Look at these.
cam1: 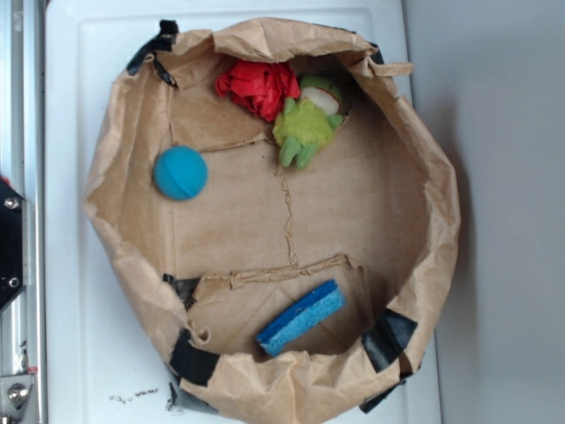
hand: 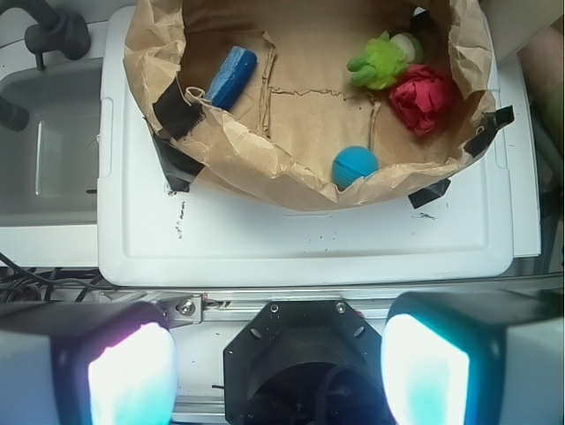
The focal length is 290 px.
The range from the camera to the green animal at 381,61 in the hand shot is 25.0 cm.
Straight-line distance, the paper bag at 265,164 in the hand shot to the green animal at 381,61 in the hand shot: 17.2 cm.
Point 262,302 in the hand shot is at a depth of 27.6 cm.
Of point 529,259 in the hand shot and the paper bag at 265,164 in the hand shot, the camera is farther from point 529,259 in the hand shot.
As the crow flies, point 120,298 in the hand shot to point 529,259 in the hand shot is 41.4 cm.
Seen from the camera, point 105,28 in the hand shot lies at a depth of 31.1 cm.
